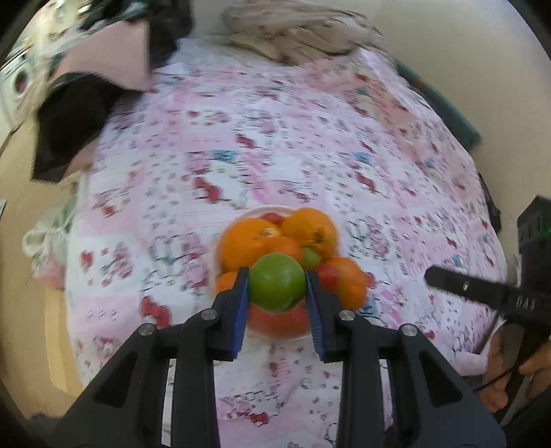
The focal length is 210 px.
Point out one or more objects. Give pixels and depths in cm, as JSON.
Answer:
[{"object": "round green fruit", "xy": [277, 287], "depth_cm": 10.5}]

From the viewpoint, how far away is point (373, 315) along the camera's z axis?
0.985ft

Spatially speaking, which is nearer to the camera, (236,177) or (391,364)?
(391,364)

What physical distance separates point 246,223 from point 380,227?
0.279 metres

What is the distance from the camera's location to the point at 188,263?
26.8 centimetres

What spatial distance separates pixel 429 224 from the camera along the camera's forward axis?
436 millimetres

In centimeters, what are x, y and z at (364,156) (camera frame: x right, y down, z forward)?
(22.5, -16.3, 49.4)

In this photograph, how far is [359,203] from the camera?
413 mm

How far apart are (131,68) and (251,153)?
34.4 cm

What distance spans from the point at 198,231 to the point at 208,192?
0.237 feet

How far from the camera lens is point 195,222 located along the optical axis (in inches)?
11.83

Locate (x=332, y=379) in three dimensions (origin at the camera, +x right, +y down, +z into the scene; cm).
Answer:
(8.0, 22.5, 23.3)

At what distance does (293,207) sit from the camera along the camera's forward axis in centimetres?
36.0

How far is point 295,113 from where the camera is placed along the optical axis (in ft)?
1.677

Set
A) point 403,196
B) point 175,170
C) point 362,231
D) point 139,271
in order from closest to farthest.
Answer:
1. point 139,271
2. point 175,170
3. point 362,231
4. point 403,196

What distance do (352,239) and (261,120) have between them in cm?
34.1

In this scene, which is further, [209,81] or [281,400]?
[209,81]

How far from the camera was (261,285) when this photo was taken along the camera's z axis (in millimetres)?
107
